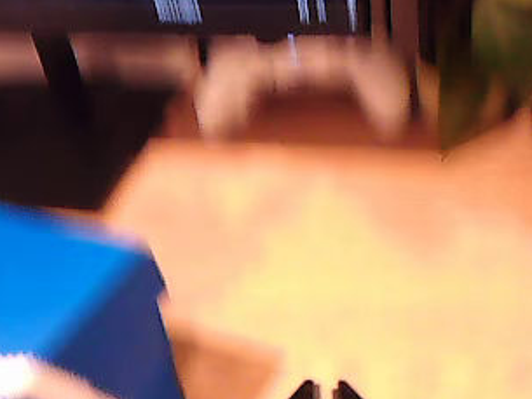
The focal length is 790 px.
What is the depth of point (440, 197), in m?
0.51
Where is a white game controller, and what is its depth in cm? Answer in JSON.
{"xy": [245, 68], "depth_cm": 58.9}
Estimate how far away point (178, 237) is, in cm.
51.0
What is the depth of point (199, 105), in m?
0.59
